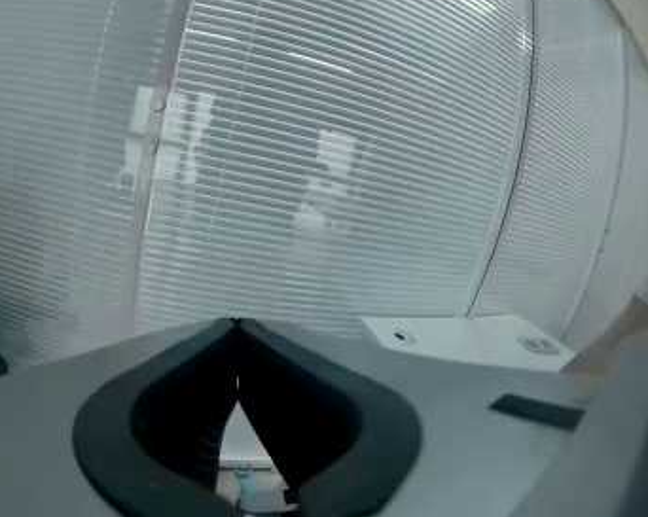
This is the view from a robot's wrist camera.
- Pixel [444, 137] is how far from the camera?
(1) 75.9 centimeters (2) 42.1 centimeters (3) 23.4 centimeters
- (1) 75.9 centimeters
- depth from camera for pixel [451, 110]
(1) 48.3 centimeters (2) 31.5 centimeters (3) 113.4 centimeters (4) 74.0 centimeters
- (4) 74.0 centimeters
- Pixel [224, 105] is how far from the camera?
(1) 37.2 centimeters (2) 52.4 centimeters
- (2) 52.4 centimeters
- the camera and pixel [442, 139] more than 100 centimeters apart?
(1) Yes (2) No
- (2) No
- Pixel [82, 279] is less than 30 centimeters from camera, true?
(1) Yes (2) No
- (2) No
